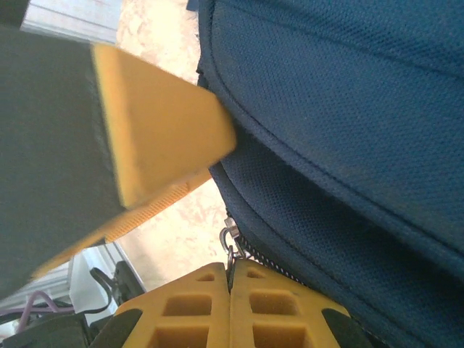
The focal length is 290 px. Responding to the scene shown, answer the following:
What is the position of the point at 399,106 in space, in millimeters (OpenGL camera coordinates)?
(33, 13, -56)

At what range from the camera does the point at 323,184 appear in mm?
64

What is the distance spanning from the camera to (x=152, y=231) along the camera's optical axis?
367 millimetres

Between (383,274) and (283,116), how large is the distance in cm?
4.2

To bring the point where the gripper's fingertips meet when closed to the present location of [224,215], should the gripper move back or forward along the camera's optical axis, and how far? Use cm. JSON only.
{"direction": "forward", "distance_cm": 17.1}

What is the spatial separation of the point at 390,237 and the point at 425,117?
26mm

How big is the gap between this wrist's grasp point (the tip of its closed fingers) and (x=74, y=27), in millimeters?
464

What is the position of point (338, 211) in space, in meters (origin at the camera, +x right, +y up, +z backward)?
(0.026, -0.009, -0.068)

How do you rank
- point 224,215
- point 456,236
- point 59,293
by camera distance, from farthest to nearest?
1. point 59,293
2. point 224,215
3. point 456,236

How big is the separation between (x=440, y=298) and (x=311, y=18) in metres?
0.066

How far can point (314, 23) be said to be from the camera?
6.7 cm

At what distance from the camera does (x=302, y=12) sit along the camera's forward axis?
68 mm

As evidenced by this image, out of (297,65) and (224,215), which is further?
(224,215)

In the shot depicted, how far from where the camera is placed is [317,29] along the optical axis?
0.218 feet

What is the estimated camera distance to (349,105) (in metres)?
0.061

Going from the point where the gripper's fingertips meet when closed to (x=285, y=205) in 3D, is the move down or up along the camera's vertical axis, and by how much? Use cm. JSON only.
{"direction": "up", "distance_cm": 2.5}

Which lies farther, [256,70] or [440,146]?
[256,70]

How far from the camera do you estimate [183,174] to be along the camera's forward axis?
0.211 ft

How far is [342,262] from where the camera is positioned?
0.213 ft

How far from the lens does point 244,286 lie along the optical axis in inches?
2.90

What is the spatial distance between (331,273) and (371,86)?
0.140 feet

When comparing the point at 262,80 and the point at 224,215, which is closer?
the point at 262,80

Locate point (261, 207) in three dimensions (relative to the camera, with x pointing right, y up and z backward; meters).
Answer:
(0.009, -0.010, -0.080)

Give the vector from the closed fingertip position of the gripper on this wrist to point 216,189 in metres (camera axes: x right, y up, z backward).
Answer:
(-0.014, 0.018, -0.178)

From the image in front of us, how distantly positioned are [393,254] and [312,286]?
0.022m

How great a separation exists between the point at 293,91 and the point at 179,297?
0.190 feet

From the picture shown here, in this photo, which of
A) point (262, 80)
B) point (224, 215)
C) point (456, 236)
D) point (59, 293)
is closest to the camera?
point (456, 236)
